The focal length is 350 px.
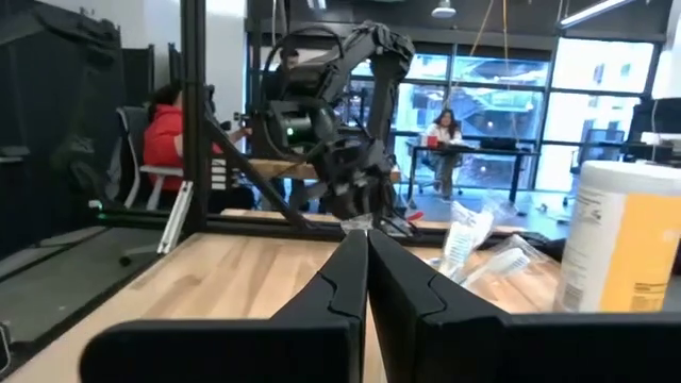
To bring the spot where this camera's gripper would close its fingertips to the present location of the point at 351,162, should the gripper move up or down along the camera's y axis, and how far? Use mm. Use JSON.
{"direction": "up", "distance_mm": 57}

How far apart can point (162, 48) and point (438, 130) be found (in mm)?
3203

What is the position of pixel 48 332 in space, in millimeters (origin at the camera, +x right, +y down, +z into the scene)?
(-317, 158, 375)

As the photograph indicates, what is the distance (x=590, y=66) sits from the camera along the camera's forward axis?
4.301m

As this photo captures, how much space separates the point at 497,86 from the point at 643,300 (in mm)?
4561

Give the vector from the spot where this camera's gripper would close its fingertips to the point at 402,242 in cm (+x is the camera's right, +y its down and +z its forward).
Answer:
(11.9, 9.0, 59.3)

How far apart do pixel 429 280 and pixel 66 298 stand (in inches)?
96.03

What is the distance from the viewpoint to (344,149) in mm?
508

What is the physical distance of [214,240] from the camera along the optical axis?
2.208ft

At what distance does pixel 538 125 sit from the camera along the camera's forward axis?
4439 millimetres

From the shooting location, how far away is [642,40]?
420.1cm

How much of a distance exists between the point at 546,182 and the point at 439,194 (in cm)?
145.1

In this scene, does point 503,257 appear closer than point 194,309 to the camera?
Yes

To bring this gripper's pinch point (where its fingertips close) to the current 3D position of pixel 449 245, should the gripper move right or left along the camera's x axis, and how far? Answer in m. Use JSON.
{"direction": "right", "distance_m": 0.073}

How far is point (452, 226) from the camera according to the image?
27.1cm

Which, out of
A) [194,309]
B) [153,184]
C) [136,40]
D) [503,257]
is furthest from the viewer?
[136,40]

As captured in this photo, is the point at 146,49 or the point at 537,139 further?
the point at 537,139

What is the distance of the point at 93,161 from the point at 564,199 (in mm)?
4962

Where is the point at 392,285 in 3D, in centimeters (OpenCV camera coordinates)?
(1.1, 2.1, 7.4)

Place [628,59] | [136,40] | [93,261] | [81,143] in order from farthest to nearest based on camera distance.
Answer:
[628,59] → [136,40] → [93,261] → [81,143]

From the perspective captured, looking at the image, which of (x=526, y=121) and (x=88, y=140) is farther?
(x=526, y=121)

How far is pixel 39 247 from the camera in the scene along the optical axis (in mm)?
2506

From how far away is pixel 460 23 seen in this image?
425.5cm

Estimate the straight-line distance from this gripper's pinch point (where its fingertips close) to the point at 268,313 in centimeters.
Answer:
37.5

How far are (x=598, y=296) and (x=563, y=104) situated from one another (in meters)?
4.867

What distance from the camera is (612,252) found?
40.5 centimetres

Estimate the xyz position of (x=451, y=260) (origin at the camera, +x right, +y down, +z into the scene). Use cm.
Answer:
(8.5, 5.4, 26.0)
